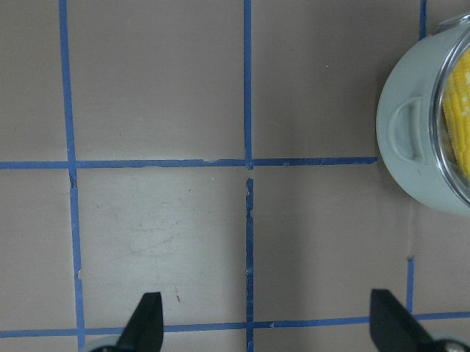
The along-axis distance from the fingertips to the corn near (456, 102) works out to 25.6 centimeters.
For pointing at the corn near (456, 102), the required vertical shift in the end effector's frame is up.
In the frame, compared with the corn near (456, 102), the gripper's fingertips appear lower.
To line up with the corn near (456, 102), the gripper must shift right.
